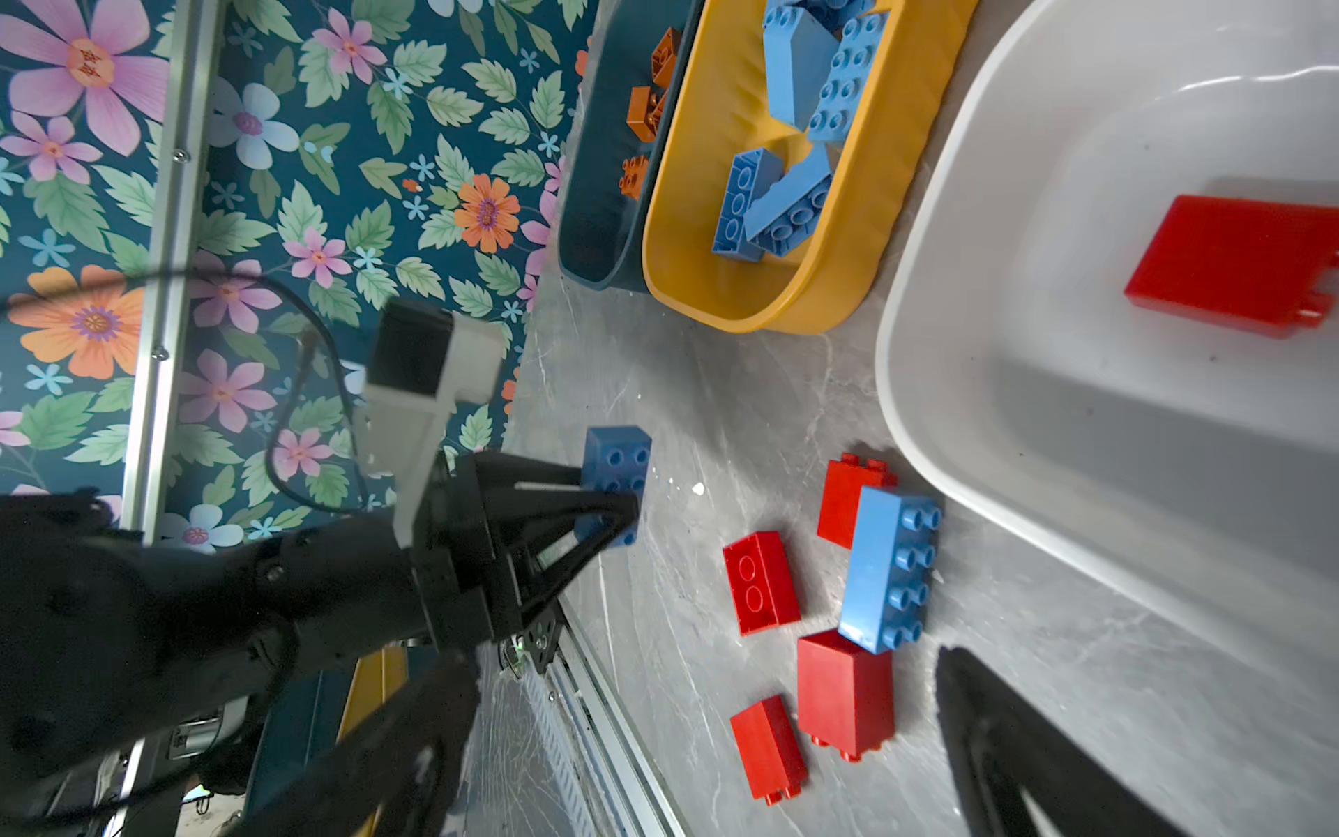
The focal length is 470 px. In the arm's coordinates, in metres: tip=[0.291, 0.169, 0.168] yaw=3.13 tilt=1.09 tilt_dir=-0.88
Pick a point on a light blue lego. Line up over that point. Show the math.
Light blue lego: pixel (895, 521)
Spot straight below the gripper: (995, 617)
Offset right in the image ≈ -0.022 m
Offset up in the image ≈ 0.036 m
Image right, in the arm's axes = (cos(yaw), sin(yaw)) = (cos(3.13), sin(3.13)) = (-1.000, 0.012)
Image up, in the arm's axes = (-sin(yaw), cos(yaw)) = (-0.012, -1.000)
Move = offset right · image right + offset up · image up = -0.022 · (-1.000, 0.012) + 0.036 · (-0.012, -1.000) = (0.022, -0.036) m
New position = tip + move = (0.291, 0.169) + (0.022, -0.036) = (0.313, 0.133) m
Length of the move = √(0.022² + (-0.036)²) = 0.042 m
Lined up before moving (within 0.02 m)? 0.042 ≥ 0.02, so no
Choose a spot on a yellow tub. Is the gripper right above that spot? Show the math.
Yellow tub: pixel (797, 294)
Spot straight below the gripper: (995, 617)
Offset right in the image ≈ -0.040 m
Offset up in the image ≈ 0.131 m
Image right, in the arm's axes = (cos(yaw), sin(yaw)) = (cos(3.13), sin(3.13)) = (-1.000, 0.012)
Image up, in the arm's axes = (-sin(yaw), cos(yaw)) = (-0.012, -1.000)
Move = offset right · image right + offset up · image up = -0.040 · (-1.000, 0.012) + 0.131 · (-0.012, -1.000) = (0.038, -0.131) m
New position = tip + move = (0.291, 0.169) + (0.038, -0.131) = (0.329, 0.038) m
Length of the move = √(0.038² + (-0.131)²) = 0.136 m
Lined up (within 0.02 m)? 0.136 ≥ 0.02, so no
